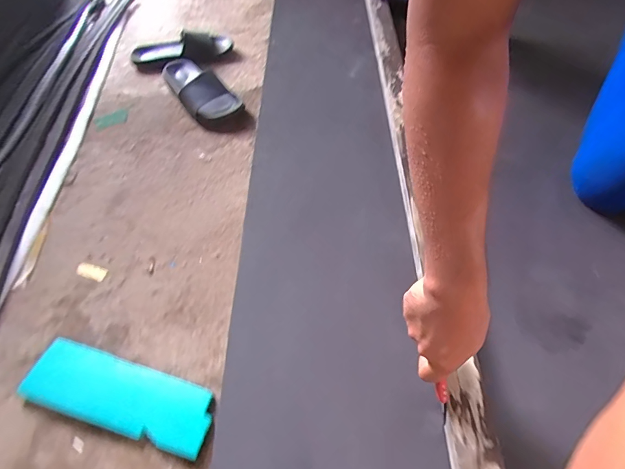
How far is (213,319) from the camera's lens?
0.594 meters

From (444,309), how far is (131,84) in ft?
3.152

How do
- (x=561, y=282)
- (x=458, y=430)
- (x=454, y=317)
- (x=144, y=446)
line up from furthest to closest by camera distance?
1. (x=561, y=282)
2. (x=144, y=446)
3. (x=458, y=430)
4. (x=454, y=317)

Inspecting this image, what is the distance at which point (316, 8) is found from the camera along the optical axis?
1.058 m

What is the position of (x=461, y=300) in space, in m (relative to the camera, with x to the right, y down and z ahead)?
(0.148, 0.065, 0.361)

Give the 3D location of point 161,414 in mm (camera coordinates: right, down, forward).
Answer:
(-207, 247, 507)

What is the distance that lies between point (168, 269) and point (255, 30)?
76.7 cm

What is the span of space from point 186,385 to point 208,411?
54 millimetres

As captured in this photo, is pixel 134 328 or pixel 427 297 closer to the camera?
pixel 427 297

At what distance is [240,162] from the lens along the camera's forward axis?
78.0cm

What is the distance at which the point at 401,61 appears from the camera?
828 mm

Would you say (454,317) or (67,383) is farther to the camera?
(67,383)

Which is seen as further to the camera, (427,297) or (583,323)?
(583,323)

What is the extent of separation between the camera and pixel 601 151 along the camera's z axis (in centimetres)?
59.0

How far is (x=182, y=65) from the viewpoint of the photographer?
92.6 centimetres

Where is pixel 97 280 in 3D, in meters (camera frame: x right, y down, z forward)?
(-0.375, 0.080, 0.646)

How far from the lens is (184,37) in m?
1.011

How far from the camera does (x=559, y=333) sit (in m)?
0.528

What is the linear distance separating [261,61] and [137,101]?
1.091 ft

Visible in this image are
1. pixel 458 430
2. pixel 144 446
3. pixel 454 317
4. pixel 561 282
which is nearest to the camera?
pixel 454 317

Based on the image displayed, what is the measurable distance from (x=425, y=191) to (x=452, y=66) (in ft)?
0.358

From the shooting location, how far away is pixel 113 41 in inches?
40.97

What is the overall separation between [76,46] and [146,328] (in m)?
0.910
